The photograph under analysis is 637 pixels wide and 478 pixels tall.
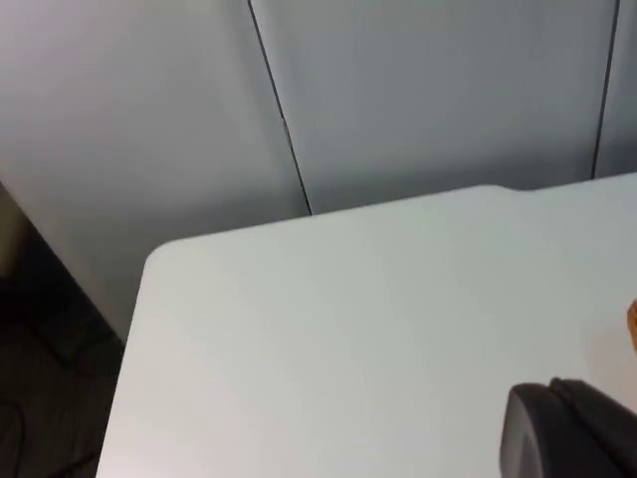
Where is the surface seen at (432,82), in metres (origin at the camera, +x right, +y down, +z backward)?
(0.140, -0.213, -0.780)

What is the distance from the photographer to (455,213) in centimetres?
76.4

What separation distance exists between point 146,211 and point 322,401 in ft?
1.40

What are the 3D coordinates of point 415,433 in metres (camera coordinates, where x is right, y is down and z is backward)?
(0.086, 0.170, -0.566)

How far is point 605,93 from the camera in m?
0.81

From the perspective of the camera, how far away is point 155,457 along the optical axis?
605 mm

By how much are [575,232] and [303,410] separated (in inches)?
14.59

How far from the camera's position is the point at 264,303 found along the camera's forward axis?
716 mm

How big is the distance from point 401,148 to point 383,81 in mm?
110

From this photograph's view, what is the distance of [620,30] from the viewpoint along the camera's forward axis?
74.5 cm

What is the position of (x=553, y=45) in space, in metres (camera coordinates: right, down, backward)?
(0.284, -0.251, -0.756)

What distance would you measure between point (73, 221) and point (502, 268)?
59.4cm

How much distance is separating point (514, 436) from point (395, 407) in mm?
487

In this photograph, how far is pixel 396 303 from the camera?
67.9cm

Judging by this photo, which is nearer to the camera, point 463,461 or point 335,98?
point 463,461

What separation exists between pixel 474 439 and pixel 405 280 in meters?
0.21

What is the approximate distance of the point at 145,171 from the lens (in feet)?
2.73

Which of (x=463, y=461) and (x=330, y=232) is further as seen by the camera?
(x=330, y=232)

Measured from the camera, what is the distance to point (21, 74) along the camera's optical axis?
0.72 m

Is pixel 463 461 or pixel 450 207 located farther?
pixel 450 207

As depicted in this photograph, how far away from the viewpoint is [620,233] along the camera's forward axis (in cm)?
69.0
